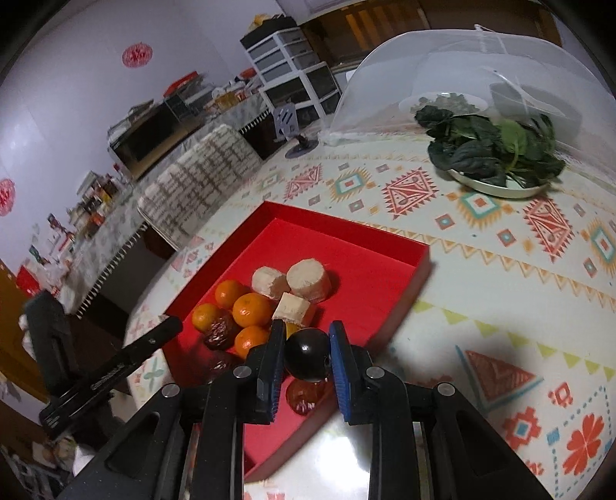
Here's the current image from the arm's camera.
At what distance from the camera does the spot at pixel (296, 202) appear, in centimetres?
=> That's 34.8 cm.
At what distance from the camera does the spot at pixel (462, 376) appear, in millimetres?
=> The camera is 126 mm from the spot at pixel (462, 376).
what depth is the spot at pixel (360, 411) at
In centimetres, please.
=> Maybe 6.3 cm.
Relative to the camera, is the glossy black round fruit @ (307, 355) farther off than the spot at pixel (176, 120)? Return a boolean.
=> false
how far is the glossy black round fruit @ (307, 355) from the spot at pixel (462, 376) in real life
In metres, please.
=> Approximately 0.117 m.
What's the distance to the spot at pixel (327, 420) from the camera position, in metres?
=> Roughly 0.148 m from the viewpoint.
